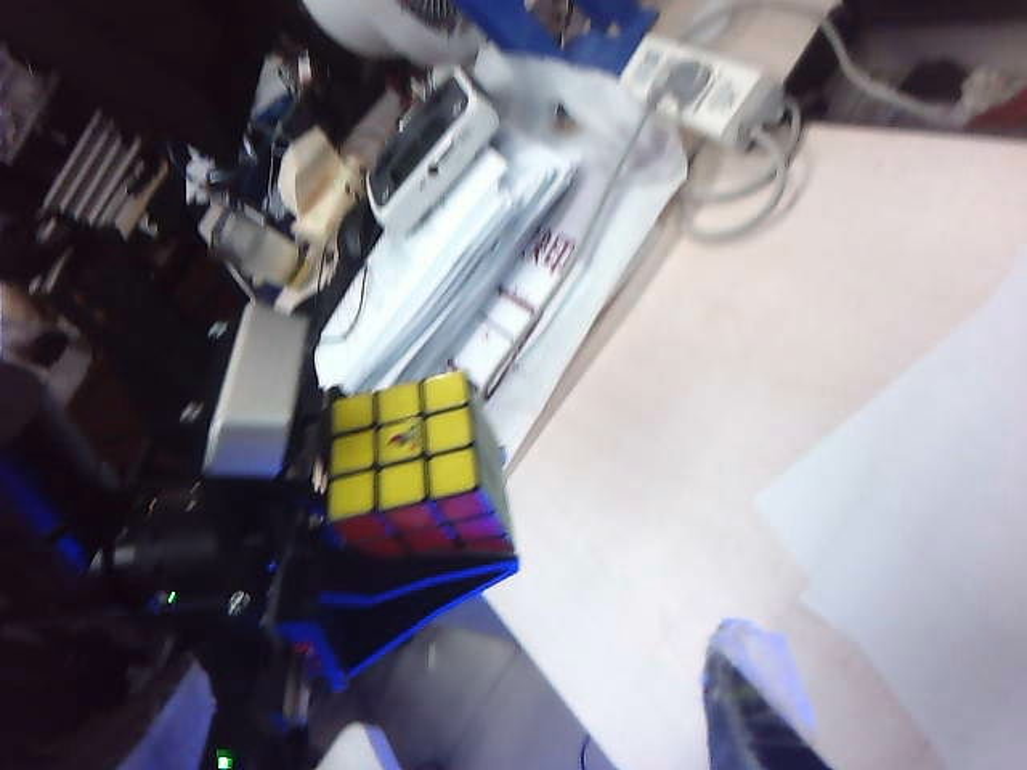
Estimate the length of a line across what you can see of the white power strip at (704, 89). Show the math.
Actual size ≈ 6.1 cm
Opposite edges: (687, 127), (719, 57)
Size in pixels = √((719 - 687)² + (127 - 57)²) = 77 px
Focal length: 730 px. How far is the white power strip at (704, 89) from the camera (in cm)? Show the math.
Distance = focal length · actual size / size in pixels = 730 · 6.1 / 77 = 57.8 cm
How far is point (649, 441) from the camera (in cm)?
53.6
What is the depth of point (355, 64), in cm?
114.9
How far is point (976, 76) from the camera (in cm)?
47.4
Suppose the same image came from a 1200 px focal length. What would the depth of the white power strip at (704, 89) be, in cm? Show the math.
Distance = focal length · actual size / size in pixels = 1200 · 6.1 / 77 = 95.1 cm
